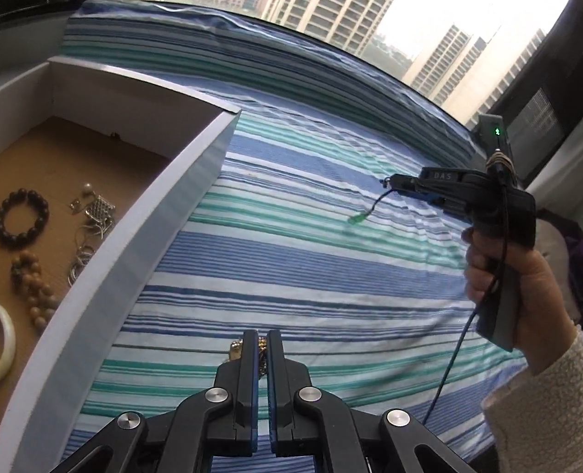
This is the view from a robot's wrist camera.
Would point (374, 427) be more than 4 inches from the camera in this shot? (yes/no) no
What's the depth to the sheet seen at (307, 256)? Tell me briefly. Estimated at 11.7 inches.
At what distance from the camera does point (151, 33) appear? Answer in a sentence. That's 14.8 inches.
depth from camera for the shallow white box seen at (151, 219)
Answer in a sentence. It's about 6.1 inches away.
Quick one: depth of point (215, 252)? Answer in a sentence. The camera is 9.9 inches from point (215, 252).
Depth-wise, point (371, 336) or point (265, 28): which comes first? Answer in a sentence. That's point (371, 336).
Could you check which is nearer to the camera, point (251, 115) or point (453, 393)? Tell me briefly. Point (453, 393), by the look of it.
